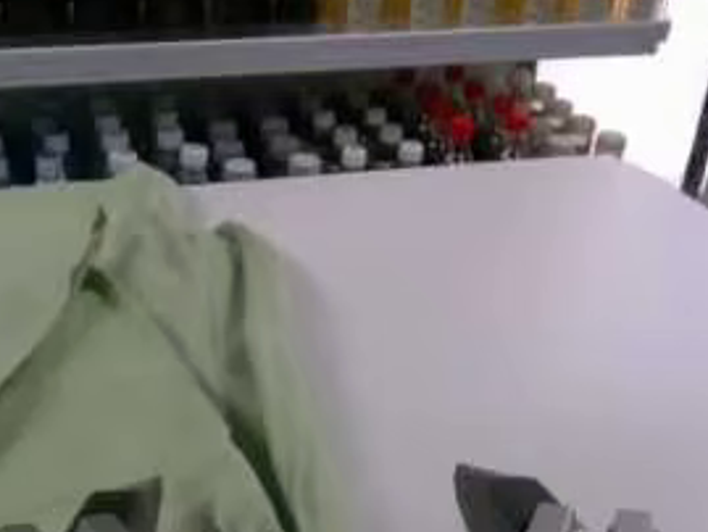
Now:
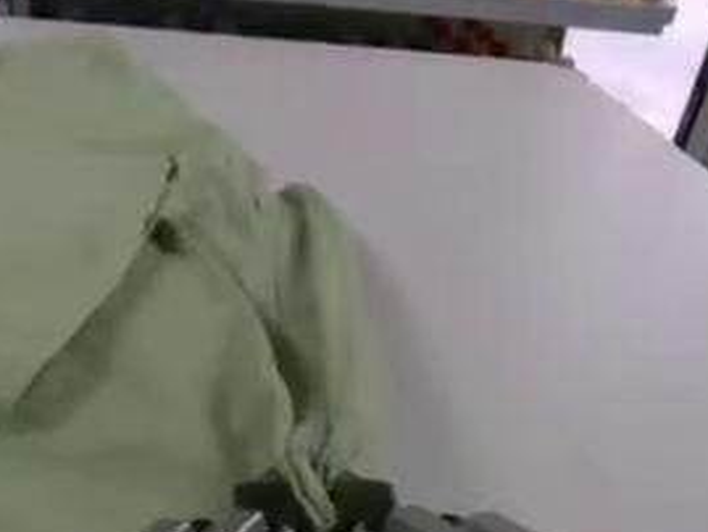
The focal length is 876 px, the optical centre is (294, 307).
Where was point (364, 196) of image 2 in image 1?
[431, 492]
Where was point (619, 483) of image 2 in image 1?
out of view
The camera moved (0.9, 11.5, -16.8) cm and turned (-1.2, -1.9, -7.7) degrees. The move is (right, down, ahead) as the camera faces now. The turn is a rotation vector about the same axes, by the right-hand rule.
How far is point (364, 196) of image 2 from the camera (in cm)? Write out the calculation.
In image 1: (431, 492)
Lens distortion: small
With the camera's turn undone = (431, 492) rotated by (1.2, 1.9, 7.7) degrees = (435, 493)
Shift in y = 493 - 196 = 297 px
Pixels from centre = 493 - 307 = 186 px
Depth = (focal length × move down - pixels from centre × move ahead) / shift = (876 × 11.5 - 186 × (-16.8)) / 297 = (10074 - (-3124.8)) / 297 = 13198.8 / 297 = 44.4 cm
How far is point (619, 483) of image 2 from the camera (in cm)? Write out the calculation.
In image 1: out of view, so can't triangulate
Estimated depth ≈ 28.8 cm
